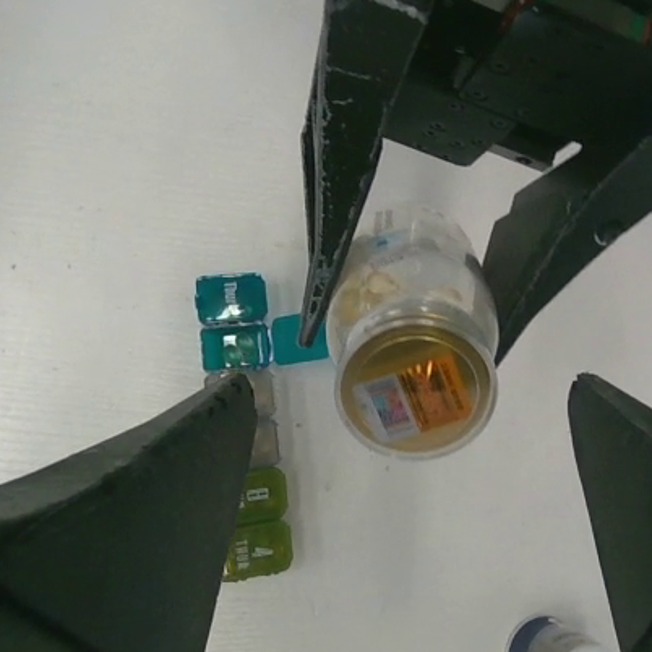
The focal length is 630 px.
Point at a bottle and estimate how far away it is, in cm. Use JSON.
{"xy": [411, 318], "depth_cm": 14.8}
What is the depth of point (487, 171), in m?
0.46
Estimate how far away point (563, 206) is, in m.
0.18
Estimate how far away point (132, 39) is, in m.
0.40
